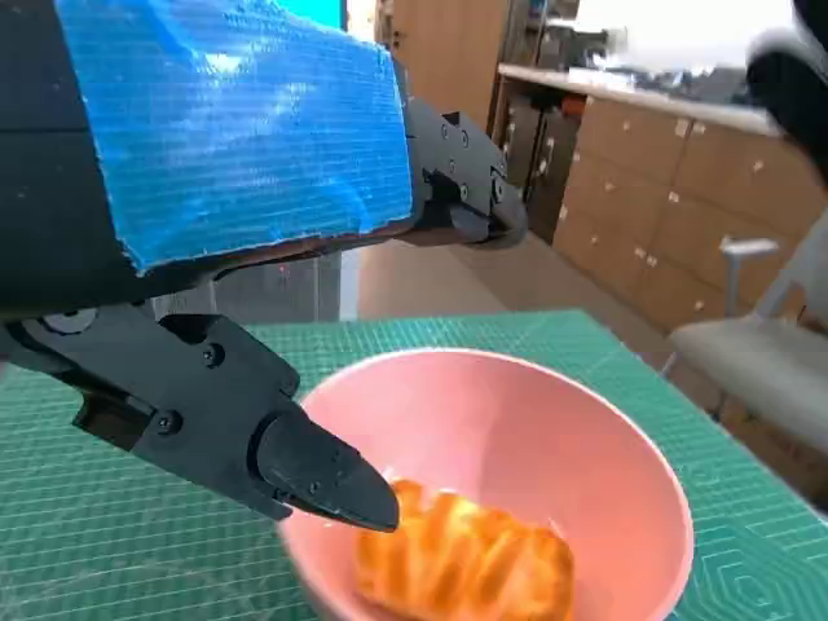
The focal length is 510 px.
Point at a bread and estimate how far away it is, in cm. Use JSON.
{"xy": [467, 562], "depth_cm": 22.3}
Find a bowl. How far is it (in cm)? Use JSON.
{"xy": [556, 434], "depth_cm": 31.4}
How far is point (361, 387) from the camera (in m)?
0.304
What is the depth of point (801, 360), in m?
1.132
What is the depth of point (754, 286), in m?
1.524
